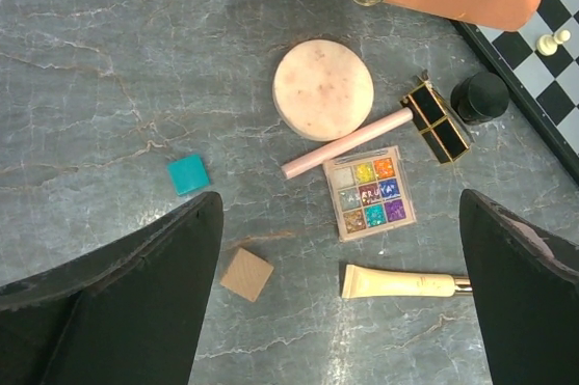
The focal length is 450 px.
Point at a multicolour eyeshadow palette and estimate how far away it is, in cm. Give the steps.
Location: (364, 175)
Opposite edges: (358, 153), (378, 232)
Span in pixels = √((378 - 358)² + (232 - 153)²) = 81 px
Actual span ≈ 7.0 cm
Depth = focal length × actual span / span in pixels = 450 × 7.0 / 81 = 38.9 cm
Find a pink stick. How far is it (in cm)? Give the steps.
Location: (378, 128)
Opposite edges: (284, 173), (411, 112)
Span in pixels = √((411 - 284)² + (173 - 112)²) = 141 px
Actual span ≈ 12.9 cm
Depth = focal length × actual span / span in pixels = 450 × 12.9 / 141 = 41.2 cm
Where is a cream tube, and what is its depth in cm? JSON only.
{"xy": [366, 281], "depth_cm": 37.3}
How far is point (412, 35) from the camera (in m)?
0.44
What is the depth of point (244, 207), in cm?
36.8
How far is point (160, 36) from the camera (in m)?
0.37
